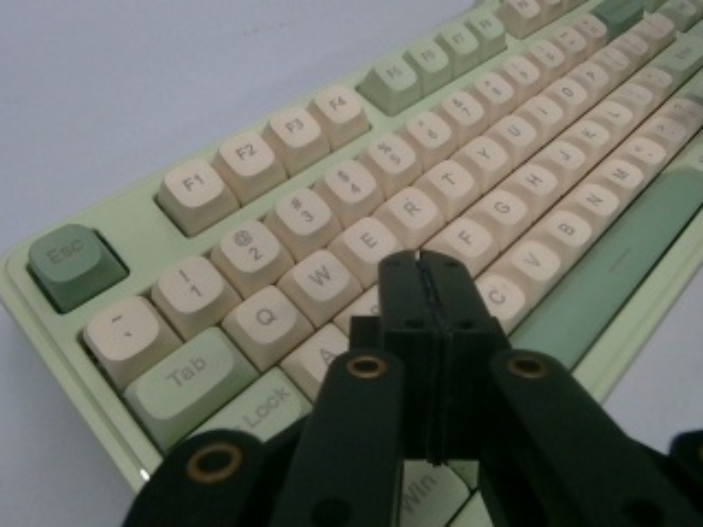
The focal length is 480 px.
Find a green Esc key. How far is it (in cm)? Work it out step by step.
Location: (77, 268)
Edges: (40, 286), (104, 243)
Size in the image = sqrt((104 - 40)^2 + (286 - 243)^2) = 77 px
True size ≈ 1.9 cm
Depth = focal length * true size / size in the image = 480 * 1.9 / 77 = 11.8 cm
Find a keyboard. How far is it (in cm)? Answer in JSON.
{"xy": [537, 148], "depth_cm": 17.6}
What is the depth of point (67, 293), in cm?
11.9
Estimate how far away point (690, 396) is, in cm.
15.5
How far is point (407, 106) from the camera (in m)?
0.179
